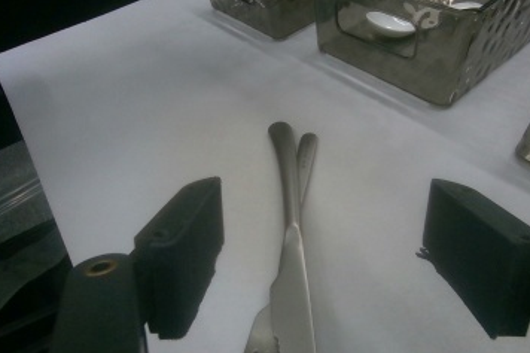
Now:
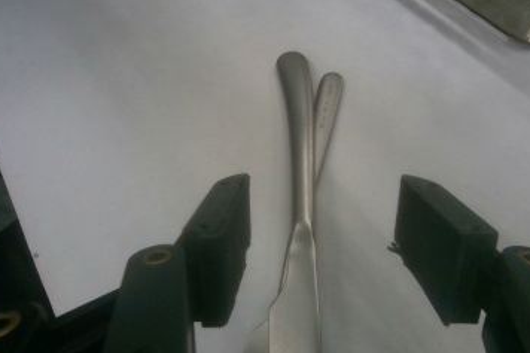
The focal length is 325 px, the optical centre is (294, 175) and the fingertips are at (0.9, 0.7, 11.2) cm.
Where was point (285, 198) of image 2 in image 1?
[278, 216]
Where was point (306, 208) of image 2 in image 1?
[294, 216]
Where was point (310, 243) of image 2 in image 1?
[299, 239]
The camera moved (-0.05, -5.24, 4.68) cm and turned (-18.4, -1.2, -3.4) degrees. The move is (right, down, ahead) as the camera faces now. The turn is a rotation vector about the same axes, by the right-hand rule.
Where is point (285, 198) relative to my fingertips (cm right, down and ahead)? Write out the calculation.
In image 1: (278, 216)
Lens distortion: small
Corrected for the turn = (278, 216) rotated by (18.4, 1.2, 3.4) degrees = (285, 110)
Shift in y = 110 − 198 = -88 px
Pixels from centre = 110 − 175 = -65 px
Depth = (focal length × move down − pixels from centre × move ahead) / shift = (325 × (-5.24) − (-65) × 4.68) / (-88) = (-1703 − (-304.2)) / (-88) = -1398.8 / (-88) = 15.9 cm
Right of the camera = (x − centre x) × depth / focal length = (285 − 294) × 15.9 / 325 = -0.4 cm
Down from the camera = (y − centre y) × depth / focal length = (198 − 175) × 15.9 / 325 = 1.1 cm
Offset = (right, down, depth) − fingertips = (-0.4, 1.1, 15.9) − (0.9, 0.7, 11.2) = (-1.3, 0.4, 4.7) cm
Between the fingers? no
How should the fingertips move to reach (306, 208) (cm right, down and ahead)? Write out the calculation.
In image 1: (294, 216)
Lens distortion: small
Corrected for the turn = (294, 216) rotated by (18.4, 1.2, 3.4) degrees = (302, 111)
Shift in y = 111 − 208 = -97 px
Pixels from centre = 111 − 175 = -64 px
Depth = (focal length × move down − pixels from centre × move ahead) / shift = (325 × (-5.24) − (-64) × 4.68) / (-97) = (-1703 − (-299.52)) / (-97) = -1403.48 / (-97) = 14.5 cm
Right of the camera = (x − centre x) × depth / focal length = (306 − 294) × 14.5 / 325 = 0.5 cm
Down from the camera = (y − centre y) × depth / focal length = (208 − 175) × 14.5 / 325 = 1.5 cm
Offset = (right, down, depth) − fingertips = (0.5, 1.5, 14.5) − (0.9, 0.7, 11.2) = (-0.4, 0.8, 3.3) cm
Between the fingers? no
